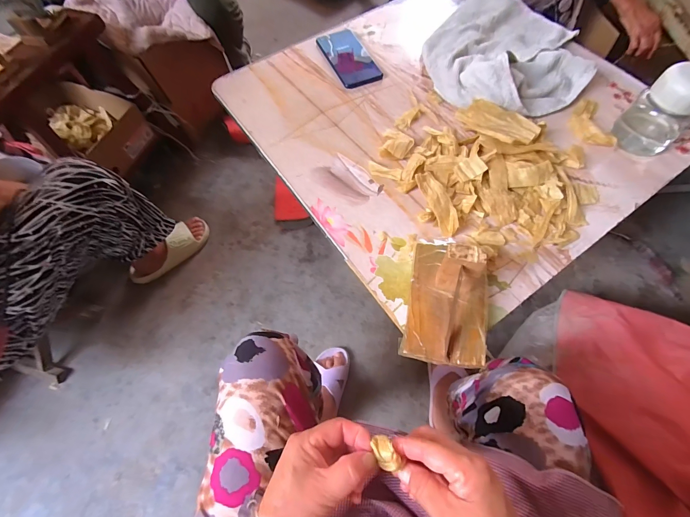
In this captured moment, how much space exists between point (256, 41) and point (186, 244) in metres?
0.951

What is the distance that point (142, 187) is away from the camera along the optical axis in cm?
102.5

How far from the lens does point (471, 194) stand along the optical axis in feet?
1.482

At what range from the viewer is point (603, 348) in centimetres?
63.2

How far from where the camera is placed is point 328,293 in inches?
35.59

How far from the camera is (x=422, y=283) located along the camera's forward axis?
1.280 ft

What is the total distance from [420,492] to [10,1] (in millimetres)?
2453

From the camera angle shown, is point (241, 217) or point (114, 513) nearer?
point (114, 513)

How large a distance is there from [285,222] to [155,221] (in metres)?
0.360

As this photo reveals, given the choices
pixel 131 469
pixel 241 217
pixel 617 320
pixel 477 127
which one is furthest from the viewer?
pixel 241 217

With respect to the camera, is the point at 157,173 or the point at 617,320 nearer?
the point at 617,320

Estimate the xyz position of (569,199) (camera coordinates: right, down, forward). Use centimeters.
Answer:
(30.0, -7.9, 44.1)

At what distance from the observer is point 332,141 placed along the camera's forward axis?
0.513 m

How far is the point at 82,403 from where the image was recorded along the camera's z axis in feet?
2.656

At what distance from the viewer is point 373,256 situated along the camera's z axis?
0.426 m

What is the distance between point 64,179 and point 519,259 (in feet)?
2.348

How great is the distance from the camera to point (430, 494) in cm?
25.6

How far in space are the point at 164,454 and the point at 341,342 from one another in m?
0.488

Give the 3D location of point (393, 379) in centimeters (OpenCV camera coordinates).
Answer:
(11.7, 29.0, 79.2)

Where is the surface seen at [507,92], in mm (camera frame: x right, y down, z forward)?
(238, -244, 484)

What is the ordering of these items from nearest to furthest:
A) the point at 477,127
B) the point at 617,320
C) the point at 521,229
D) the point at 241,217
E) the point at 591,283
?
the point at 521,229 → the point at 477,127 → the point at 617,320 → the point at 591,283 → the point at 241,217

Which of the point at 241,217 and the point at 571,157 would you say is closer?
the point at 571,157

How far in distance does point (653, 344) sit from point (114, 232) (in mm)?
1056
